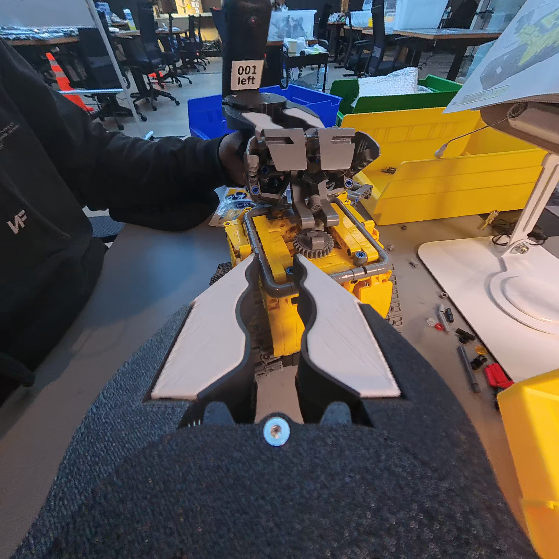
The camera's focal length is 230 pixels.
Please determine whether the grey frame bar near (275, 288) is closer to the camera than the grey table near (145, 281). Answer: yes
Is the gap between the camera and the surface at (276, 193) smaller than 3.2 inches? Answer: no
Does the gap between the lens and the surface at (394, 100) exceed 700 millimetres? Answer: no
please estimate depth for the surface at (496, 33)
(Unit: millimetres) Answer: Depth: 2139 millimetres.
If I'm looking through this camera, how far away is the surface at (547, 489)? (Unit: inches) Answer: Approximately 5.0 inches.
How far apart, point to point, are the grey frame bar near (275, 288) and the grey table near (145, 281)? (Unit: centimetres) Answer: Roughly 23.6 centimetres.
